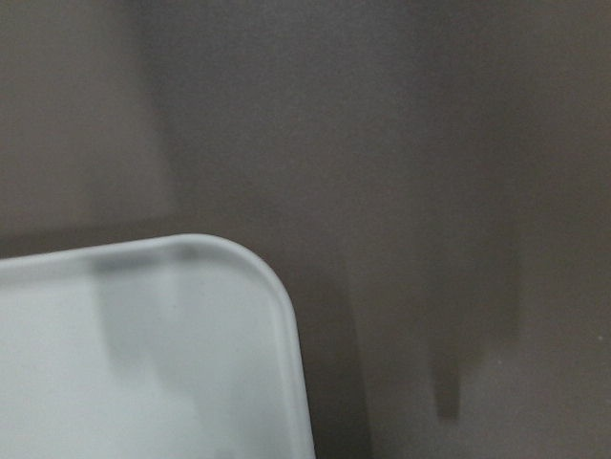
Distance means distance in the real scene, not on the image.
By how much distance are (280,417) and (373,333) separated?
0.05 m

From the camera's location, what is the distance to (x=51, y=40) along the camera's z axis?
15.8 cm

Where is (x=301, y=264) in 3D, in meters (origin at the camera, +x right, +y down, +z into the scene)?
(-0.002, 0.013, 0.163)

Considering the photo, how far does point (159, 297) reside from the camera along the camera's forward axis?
165 mm

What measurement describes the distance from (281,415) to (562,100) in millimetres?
152

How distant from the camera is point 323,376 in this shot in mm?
167

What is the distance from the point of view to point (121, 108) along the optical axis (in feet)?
0.52

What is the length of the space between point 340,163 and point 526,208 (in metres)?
0.07

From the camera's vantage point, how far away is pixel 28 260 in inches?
6.46

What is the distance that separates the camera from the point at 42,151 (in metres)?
0.16

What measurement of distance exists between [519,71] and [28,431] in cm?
22.8

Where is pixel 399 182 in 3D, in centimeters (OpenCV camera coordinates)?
(3.3, -1.7, 15.9)

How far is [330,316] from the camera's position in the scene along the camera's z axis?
0.17m

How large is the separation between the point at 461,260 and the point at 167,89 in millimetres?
123

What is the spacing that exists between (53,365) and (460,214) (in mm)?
163

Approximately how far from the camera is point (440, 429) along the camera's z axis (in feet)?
0.55

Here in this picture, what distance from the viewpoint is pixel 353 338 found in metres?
0.17

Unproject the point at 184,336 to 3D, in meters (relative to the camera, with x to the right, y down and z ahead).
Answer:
(-0.046, 0.040, 0.166)
